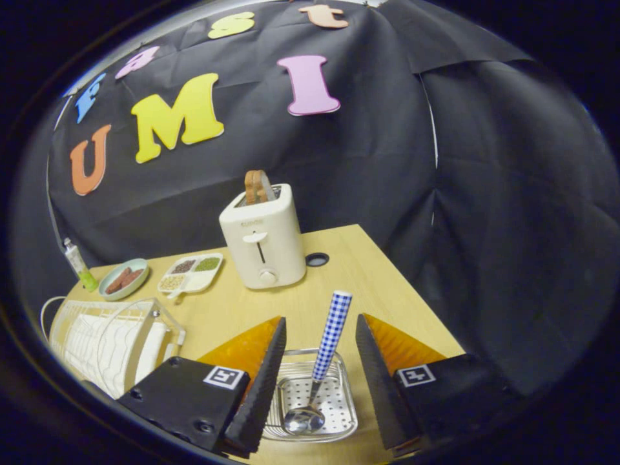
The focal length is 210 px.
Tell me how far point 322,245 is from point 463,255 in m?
0.483

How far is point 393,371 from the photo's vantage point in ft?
0.227

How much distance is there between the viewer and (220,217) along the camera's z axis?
31.6 cm

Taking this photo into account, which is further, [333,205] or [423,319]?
[333,205]

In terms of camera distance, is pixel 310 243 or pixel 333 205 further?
pixel 333 205

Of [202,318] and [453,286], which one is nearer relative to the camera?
[202,318]

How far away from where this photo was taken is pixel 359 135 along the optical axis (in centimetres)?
56.3

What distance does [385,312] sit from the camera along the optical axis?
0.881 feet

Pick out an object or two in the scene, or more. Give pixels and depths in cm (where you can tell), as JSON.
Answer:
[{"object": "spoon", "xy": [327, 342], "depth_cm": 12.8}, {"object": "white toaster", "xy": [263, 241], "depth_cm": 31.4}, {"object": "small tube", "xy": [79, 263]}, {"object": "small perforated metal basket", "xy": [341, 413]}, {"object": "white wire dish rack", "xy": [96, 338]}, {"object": "upright white plate", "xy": [152, 352]}]

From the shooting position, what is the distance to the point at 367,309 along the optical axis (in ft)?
0.926

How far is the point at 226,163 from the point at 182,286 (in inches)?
15.99

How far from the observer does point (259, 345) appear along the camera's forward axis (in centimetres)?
10.2

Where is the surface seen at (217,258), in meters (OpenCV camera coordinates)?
(-0.235, 0.072, 0.486)

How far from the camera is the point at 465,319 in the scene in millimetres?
530

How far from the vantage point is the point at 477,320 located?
0.462 meters

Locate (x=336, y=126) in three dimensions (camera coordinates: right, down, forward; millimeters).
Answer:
(73, -368, 546)

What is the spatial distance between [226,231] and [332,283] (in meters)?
0.212

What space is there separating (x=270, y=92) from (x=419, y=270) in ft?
3.115
